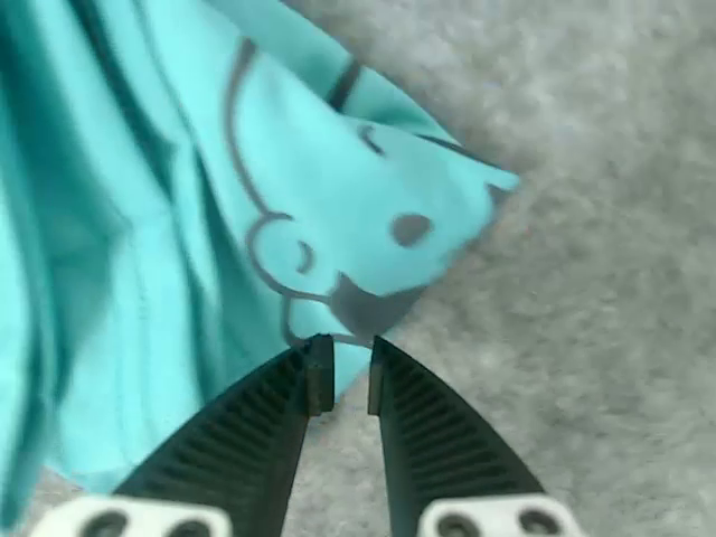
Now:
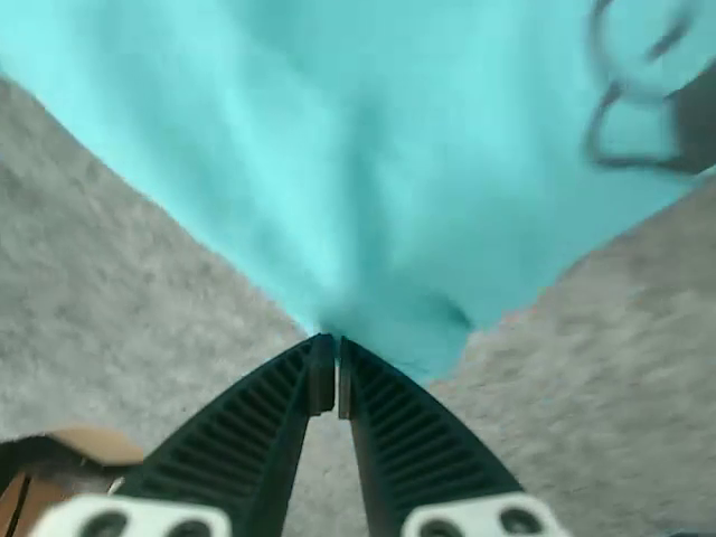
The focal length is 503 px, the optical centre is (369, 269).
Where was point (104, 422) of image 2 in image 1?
out of view
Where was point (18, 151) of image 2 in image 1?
out of view
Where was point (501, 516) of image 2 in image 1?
on the gripper
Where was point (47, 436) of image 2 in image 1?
out of view
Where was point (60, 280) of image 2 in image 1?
out of view
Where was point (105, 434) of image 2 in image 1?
out of view
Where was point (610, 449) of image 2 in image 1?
out of view
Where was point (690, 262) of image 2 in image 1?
hidden
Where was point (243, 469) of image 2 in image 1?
on the gripper
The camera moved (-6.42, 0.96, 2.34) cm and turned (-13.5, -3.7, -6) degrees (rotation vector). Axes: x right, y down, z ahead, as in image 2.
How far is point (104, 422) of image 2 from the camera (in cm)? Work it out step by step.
In image 1: out of view, so can't triangulate
Depth ≈ 21.4 cm
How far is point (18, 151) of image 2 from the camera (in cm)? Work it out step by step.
In image 1: out of view, so can't triangulate
Depth ≈ 15.1 cm
